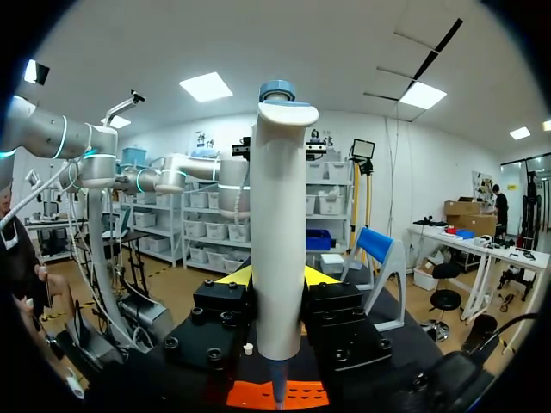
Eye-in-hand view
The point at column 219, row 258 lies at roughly 2.283 m from the camera.
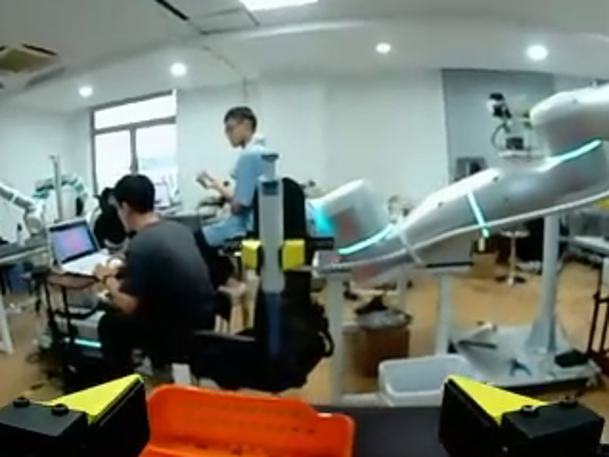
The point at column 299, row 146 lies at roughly 5.196 m from the camera.
